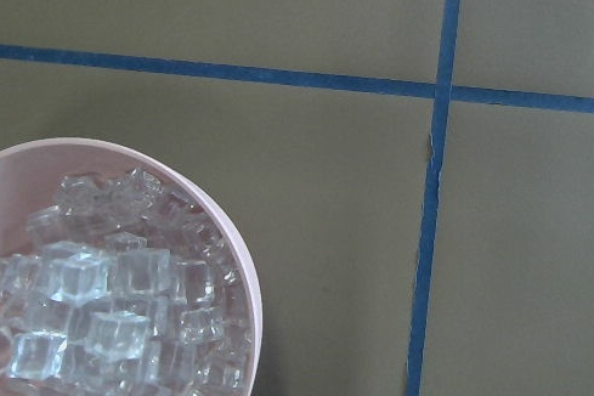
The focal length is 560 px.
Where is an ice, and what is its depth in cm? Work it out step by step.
Location: (117, 335)
Edge pixels: (89, 329), (145, 342)
Size in pixels = √((145 - 89)² + (342 - 329)²) = 57 px
Real size ≈ 3.2 cm
Distance from the camera = focal length · real size / size in pixels = 560 · 3.2 / 57 = 31.4 cm
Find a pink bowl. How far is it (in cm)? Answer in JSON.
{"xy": [26, 171], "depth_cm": 31.5}
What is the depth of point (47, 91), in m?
0.396
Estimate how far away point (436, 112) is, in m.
0.376
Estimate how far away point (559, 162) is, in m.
0.369
